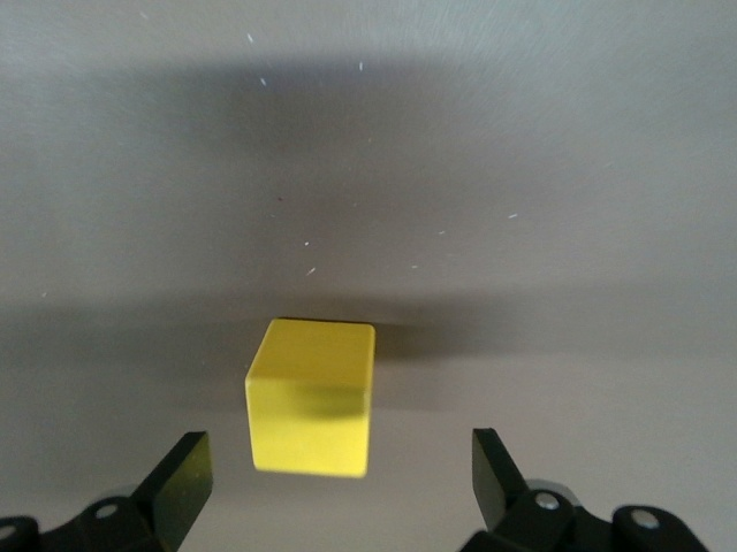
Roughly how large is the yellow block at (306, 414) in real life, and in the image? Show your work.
Physical span: about 6.9 cm
Opposite edges: (303, 472), (312, 321)
Span in pixels = sqrt((312 - 303)^2 + (472 - 321)^2) = 151 px
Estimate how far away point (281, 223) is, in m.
0.200
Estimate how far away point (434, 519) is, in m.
0.278
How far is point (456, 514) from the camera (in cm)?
27.5
